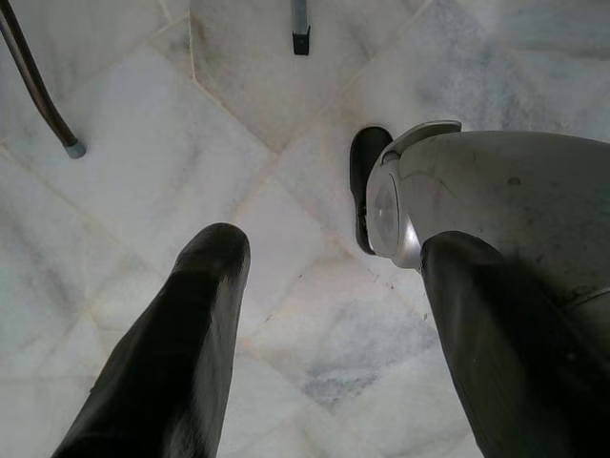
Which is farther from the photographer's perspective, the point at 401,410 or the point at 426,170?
the point at 401,410

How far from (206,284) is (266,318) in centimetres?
59.1

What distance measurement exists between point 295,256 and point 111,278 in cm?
31.3

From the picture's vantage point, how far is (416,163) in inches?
9.40

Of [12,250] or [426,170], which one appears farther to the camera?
[12,250]

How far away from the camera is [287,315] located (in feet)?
2.097

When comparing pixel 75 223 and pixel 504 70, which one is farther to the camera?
pixel 75 223

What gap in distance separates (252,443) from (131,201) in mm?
480

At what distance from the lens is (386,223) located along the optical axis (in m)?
0.367

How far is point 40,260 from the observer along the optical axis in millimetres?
646

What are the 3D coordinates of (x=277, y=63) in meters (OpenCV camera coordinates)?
(-0.047, -0.236, 0.553)

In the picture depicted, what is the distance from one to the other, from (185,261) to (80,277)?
0.677 m

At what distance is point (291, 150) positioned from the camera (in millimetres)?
580

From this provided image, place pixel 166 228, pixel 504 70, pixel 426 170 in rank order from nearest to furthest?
1. pixel 426 170
2. pixel 504 70
3. pixel 166 228

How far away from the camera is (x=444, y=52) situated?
0.538m

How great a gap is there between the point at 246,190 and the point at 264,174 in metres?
0.038

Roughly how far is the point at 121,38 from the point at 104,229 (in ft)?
0.955

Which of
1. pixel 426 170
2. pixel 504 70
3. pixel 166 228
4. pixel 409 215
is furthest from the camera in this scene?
pixel 166 228

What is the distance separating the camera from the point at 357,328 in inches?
25.06

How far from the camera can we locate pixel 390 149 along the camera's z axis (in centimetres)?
36.2

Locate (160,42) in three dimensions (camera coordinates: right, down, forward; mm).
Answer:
(-217, -269, 556)

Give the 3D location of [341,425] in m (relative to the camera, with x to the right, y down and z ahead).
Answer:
(0.056, 0.349, 0.687)

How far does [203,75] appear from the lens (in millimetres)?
564
